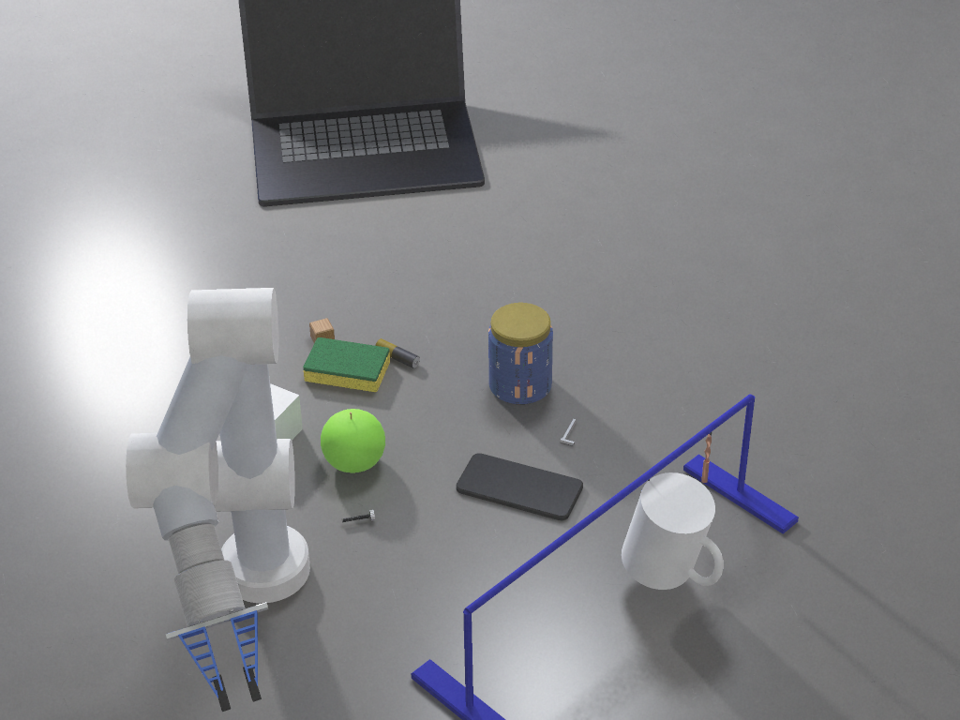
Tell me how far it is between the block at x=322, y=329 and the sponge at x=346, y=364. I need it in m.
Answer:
0.08 m
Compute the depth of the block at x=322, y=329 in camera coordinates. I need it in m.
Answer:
2.45 m
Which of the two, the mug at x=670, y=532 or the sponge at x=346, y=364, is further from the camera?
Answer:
The sponge
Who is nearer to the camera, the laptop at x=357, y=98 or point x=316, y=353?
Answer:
Point x=316, y=353
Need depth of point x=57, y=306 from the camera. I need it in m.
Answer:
2.53 m
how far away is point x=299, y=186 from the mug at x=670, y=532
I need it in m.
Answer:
1.01 m
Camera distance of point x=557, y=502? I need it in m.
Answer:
2.21 m
